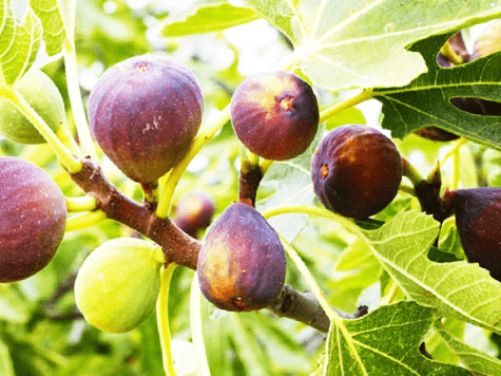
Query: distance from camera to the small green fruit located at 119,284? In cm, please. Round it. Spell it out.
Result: forty-two centimetres
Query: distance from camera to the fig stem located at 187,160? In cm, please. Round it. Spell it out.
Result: forty centimetres
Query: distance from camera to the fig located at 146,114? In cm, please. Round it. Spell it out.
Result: thirty-eight centimetres
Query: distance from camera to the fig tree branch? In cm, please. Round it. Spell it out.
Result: forty-two centimetres
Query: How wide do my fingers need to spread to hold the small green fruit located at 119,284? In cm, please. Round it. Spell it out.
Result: four centimetres
